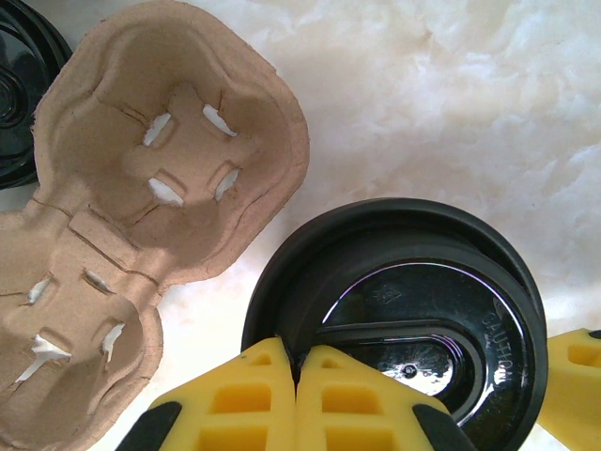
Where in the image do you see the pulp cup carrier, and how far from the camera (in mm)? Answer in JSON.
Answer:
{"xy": [160, 169], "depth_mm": 200}

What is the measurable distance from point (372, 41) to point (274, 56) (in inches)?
2.13

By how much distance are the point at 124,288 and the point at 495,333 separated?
5.70 inches

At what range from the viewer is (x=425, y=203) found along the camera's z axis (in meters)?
0.101

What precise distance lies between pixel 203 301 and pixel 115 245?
0.065 metres

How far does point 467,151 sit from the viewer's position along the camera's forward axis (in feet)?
0.693

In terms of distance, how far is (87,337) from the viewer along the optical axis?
206mm

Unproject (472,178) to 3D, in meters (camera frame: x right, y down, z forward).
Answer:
(0.104, -0.029, 0.213)

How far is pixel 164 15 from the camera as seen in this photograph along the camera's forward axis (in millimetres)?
151

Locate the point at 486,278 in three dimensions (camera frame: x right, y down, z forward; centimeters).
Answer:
(4.9, 1.3, 9.3)

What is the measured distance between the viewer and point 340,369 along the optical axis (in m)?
0.077

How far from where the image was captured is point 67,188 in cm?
16.4

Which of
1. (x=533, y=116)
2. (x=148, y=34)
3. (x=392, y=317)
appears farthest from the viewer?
(x=533, y=116)

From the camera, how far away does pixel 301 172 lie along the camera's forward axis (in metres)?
0.162

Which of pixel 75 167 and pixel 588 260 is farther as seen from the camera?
pixel 588 260

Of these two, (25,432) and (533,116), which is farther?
(533,116)

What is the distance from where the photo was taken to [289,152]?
16.3 cm

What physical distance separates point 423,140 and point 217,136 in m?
0.115

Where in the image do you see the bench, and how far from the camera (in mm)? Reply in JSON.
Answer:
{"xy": [451, 94], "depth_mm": 207}
